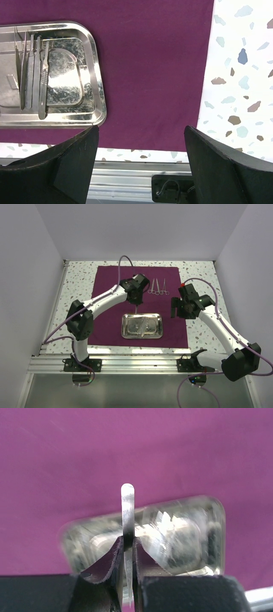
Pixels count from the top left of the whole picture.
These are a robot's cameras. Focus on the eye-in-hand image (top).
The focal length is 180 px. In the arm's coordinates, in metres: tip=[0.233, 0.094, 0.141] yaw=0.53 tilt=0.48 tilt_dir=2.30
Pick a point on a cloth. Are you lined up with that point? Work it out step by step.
Cloth: pixel (152, 64)
Where the gripper would land: (150, 87)
Gap right in the picture ≈ 0.003 m
Gap up in the picture ≈ 0.032 m
Picture right, in the arm's axes = (cos(yaw), sin(yaw)) = (cos(0.53), sin(0.53)) = (0.863, 0.506)
Picture up, in the arm's axes = (-sin(yaw), cos(yaw)) = (-0.506, 0.863)
Move = gap right × picture right + gap up × picture up = 0.003 × (0.863, 0.506) + 0.032 × (-0.506, 0.863) = (-0.014, 0.029) m
Goal = tip + move = (0.233, 0.094) + (-0.014, 0.029) = (0.219, 0.123) m
Distance to move = √((-0.014)² + 0.029²) = 0.032 m
Lined up (within 0.02 m)? 0.032 ≥ 0.02, so no
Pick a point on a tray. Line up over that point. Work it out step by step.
Tray: pixel (92, 73)
Where the gripper would land: (150, 87)
Gap right in the picture ≈ -0.087 m
Gap up in the picture ≈ 0.017 m
Picture right, in the arm's axes = (cos(yaw), sin(yaw)) = (cos(0.53), sin(0.53)) = (0.863, 0.506)
Picture up, in the arm's axes = (-sin(yaw), cos(yaw)) = (-0.506, 0.863)
Move = gap right × picture right + gap up × picture up = -0.087 × (0.863, 0.506) + 0.017 × (-0.506, 0.863) = (-0.084, -0.029) m
Goal = tip + move = (0.233, 0.094) + (-0.084, -0.029) = (0.149, 0.065) m
Distance to move = √((-0.084)² + (-0.029)²) = 0.089 m
Already lined up (within 0.02 m)? 0.089 ≥ 0.02, so no
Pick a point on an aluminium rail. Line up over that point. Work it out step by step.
Aluminium rail: pixel (125, 178)
Where the gripper would land: (150, 87)
Gap right in the picture ≈ -0.048 m
Gap up in the picture ≈ -0.194 m
Picture right, in the arm's axes = (cos(yaw), sin(yaw)) = (cos(0.53), sin(0.53)) = (0.863, 0.506)
Picture up, in the arm's axes = (-sin(yaw), cos(yaw)) = (-0.506, 0.863)
Move = gap right × picture right + gap up × picture up = -0.048 × (0.863, 0.506) + (-0.194) × (-0.506, 0.863) = (0.057, -0.192) m
Goal = tip + move = (0.233, 0.094) + (0.057, -0.192) = (0.290, -0.098) m
Distance to move = √(0.057² + (-0.192)²) = 0.200 m
Already lined up (within 0.02 m)? 0.200 ≥ 0.02, so no
